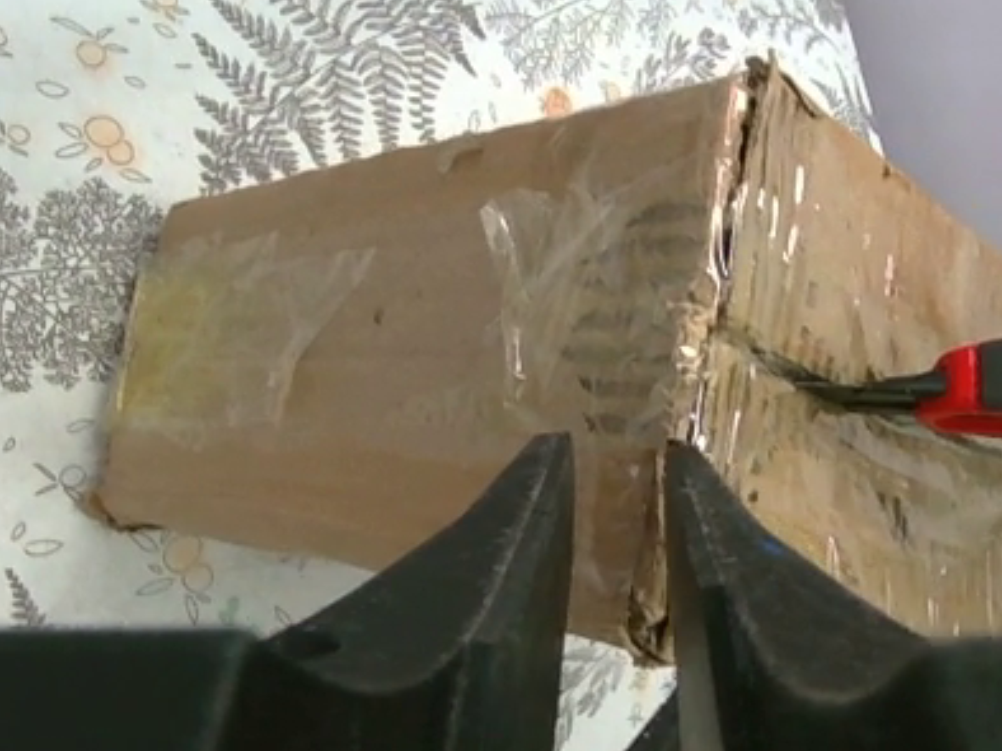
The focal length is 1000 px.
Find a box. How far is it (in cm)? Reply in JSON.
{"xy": [354, 332], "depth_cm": 21.9}
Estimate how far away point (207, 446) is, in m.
0.25
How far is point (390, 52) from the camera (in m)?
0.39
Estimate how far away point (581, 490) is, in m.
0.16
